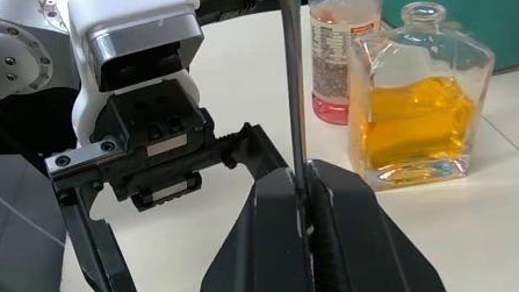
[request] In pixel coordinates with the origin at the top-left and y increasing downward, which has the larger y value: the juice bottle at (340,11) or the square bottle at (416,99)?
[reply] the square bottle
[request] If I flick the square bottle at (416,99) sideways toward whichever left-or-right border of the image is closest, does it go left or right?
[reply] right
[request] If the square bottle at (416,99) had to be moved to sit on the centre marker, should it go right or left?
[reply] left
